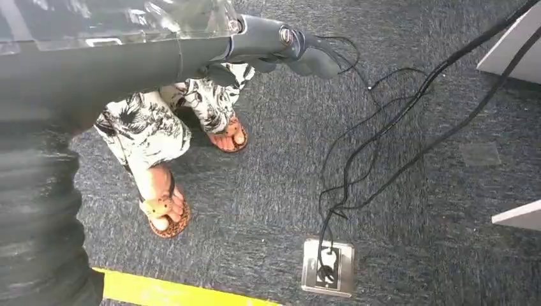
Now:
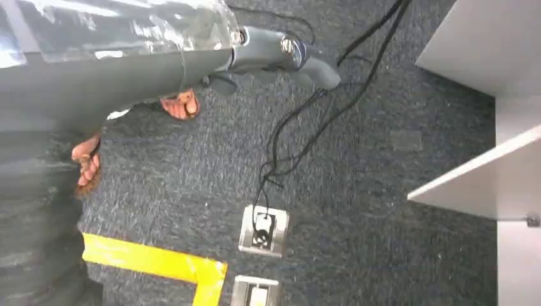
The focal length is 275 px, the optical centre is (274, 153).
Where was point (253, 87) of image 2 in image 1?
[300, 112]
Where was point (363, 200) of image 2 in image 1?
[438, 226]
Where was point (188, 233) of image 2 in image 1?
[246, 273]
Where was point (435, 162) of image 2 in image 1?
[520, 176]
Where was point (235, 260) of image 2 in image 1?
[299, 302]
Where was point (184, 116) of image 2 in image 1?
[232, 149]
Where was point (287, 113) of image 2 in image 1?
[339, 136]
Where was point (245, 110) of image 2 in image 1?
[294, 137]
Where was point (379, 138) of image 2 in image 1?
[446, 153]
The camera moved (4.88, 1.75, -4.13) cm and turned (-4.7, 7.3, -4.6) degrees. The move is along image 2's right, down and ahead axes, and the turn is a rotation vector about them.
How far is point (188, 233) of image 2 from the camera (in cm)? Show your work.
Same point in image 1: (246, 273)
Lens distortion: small
With the camera's turn undone = (246, 273) rotated by (4.7, -7.3, 4.6) degrees = (203, 245)
Shift in x = 203 − 188 = 15 px
Pixels from centre = 203 − 274 = -71 px
Depth = (focal length × move right − pixels from centre × move ahead) ÷ shift = (275 × 4.88 − (-71) × (-4.13)) ÷ 15 = (1342 − 293.23) ÷ 15 = 1048.77 ÷ 15 = 69.9 cm
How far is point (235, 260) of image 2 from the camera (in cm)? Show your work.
Same point in image 1: (299, 302)
Lens distortion: small
With the camera's turn undone = (299, 302) rotated by (4.7, -7.3, 4.6) degrees = (253, 274)
Shift in x = 253 − 235 = 18 px
Pixels from centre = 253 − 274 = -21 px
Depth = (focal length × move right − pixels from centre × move ahead) ÷ shift = (275 × 4.88 − (-21) × (-4.13)) ÷ 18 = (1342 − 86.73) ÷ 18 = 1255.27 ÷ 18 = 69.7 cm
